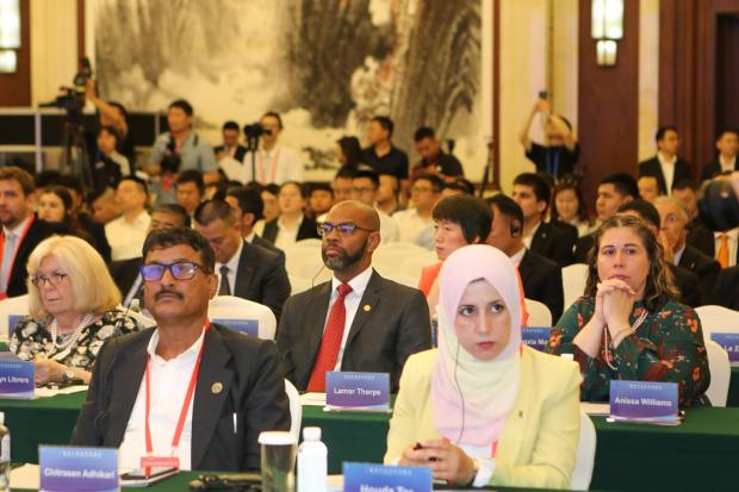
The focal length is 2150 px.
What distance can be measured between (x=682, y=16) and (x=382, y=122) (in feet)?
11.4

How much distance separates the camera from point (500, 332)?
524 centimetres

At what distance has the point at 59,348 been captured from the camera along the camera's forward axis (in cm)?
777

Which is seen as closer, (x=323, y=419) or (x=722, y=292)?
(x=323, y=419)

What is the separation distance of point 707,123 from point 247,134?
183 inches

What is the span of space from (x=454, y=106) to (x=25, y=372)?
1509 centimetres

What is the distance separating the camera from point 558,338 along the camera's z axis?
23.8 feet

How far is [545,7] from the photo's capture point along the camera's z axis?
21.5 metres

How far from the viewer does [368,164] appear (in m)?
19.5

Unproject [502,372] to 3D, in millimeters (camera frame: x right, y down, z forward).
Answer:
(332, 316, 5364)

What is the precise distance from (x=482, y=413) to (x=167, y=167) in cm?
1424

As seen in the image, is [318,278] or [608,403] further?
[318,278]

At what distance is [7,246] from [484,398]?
753 cm

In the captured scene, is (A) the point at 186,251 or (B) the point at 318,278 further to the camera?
(B) the point at 318,278

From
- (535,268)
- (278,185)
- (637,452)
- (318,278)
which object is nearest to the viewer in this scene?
(637,452)

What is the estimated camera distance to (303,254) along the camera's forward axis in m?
13.6

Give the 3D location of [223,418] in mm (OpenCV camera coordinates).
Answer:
(-396, 468, 5815)

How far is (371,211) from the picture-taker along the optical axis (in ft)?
28.6

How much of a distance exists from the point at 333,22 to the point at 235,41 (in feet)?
3.63

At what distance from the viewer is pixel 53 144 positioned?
68.9ft

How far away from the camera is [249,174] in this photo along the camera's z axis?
2025 cm

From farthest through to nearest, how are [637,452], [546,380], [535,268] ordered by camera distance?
[535,268] → [637,452] → [546,380]

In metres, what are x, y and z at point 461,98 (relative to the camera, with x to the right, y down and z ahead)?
(0.95, -1.53, 22.15)
